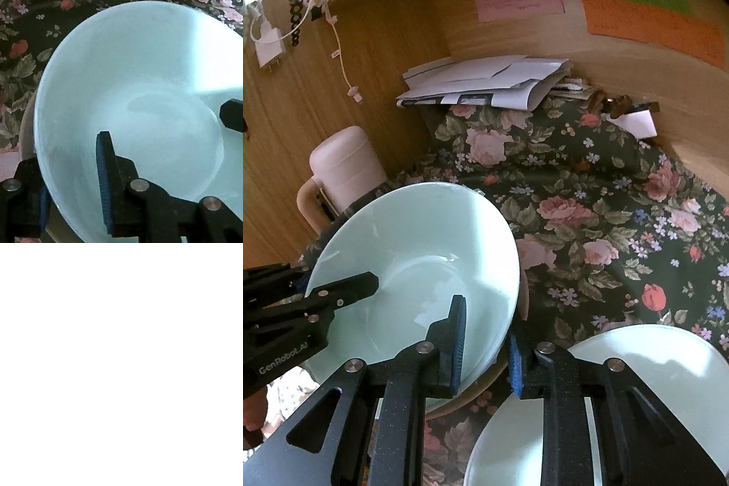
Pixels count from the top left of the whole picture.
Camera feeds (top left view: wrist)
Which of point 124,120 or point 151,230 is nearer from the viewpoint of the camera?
point 151,230

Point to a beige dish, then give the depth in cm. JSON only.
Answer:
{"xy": [27, 124], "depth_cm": 12.1}

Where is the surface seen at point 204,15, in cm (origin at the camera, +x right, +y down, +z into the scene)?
(5.5, -6.4, 13.5)

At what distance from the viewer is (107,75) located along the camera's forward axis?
0.454 ft

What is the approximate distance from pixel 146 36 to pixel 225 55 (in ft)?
0.188

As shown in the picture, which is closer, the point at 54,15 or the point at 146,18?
the point at 146,18

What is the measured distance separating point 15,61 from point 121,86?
12.8 centimetres

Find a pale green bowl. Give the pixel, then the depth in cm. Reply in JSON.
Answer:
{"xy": [156, 100], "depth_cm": 15.4}

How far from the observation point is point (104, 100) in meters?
0.141

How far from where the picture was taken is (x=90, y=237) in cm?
8.5

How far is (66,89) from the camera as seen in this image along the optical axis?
0.371 feet

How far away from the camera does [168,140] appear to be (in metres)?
0.148

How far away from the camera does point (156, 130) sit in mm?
149

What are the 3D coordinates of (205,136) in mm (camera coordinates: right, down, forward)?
(57, 12, 154)

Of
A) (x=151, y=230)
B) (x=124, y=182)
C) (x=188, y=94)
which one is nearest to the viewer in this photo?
(x=151, y=230)

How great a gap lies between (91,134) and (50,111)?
40 millimetres

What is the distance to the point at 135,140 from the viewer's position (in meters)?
0.143

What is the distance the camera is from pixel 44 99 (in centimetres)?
9.3

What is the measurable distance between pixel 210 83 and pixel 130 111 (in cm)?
6.1
